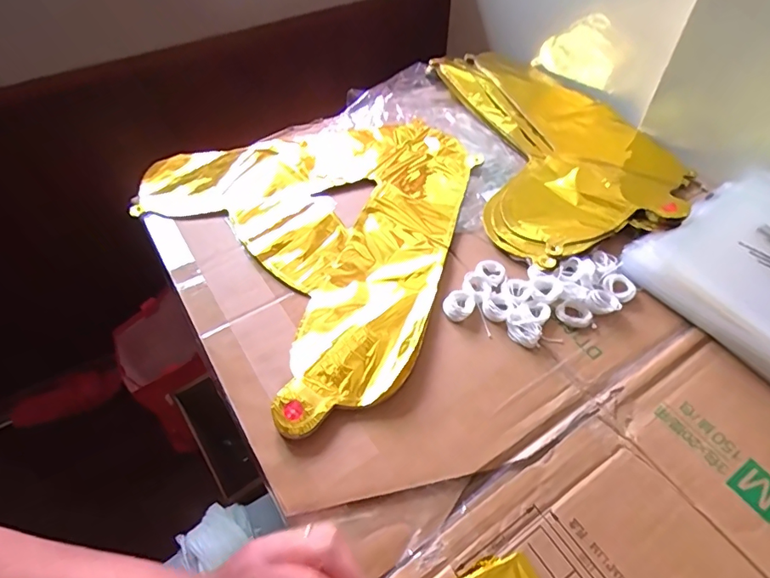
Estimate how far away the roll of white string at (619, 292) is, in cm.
44.9
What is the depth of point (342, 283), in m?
0.503
